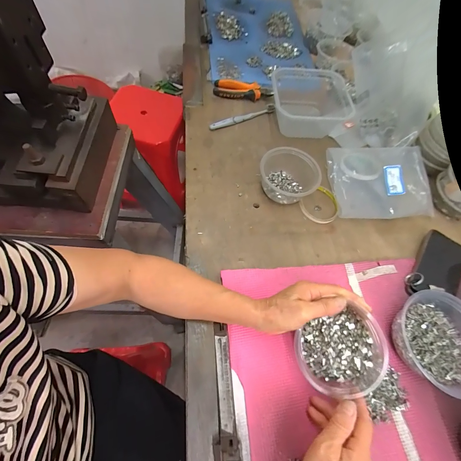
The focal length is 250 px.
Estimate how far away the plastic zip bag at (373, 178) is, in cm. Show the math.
Edges: (328, 181), (428, 181)
True size across the view ≈ 21.3 cm
Apparent size = 428 − 328 = 100 px
Depth = focal length × true size ÷ apparent size = 250 × 21.3 ÷ 100 = 53.2 cm
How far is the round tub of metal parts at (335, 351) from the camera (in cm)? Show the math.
Edges: (348, 303), (348, 399)
True size across the view ≈ 13.0 cm
Apparent size = 399 − 303 = 96 px
Depth = focal length × true size ÷ apparent size = 250 × 13.0 ÷ 96 = 33.9 cm
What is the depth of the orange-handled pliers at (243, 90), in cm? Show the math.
Edges: (213, 87), (273, 94)
True size across the view ≈ 15.3 cm
Apparent size = √((273 − 213)² + (94 − 87)²) = 60 px
Depth = focal length × true size ÷ apparent size = 250 × 15.3 ÷ 60 = 63.8 cm
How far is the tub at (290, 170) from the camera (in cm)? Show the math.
Edges: (260, 175), (321, 175)
True size across the view ≈ 12.1 cm
Apparent size = 321 − 260 = 61 px
Depth = focal length × true size ÷ apparent size = 250 × 12.1 ÷ 61 = 49.6 cm
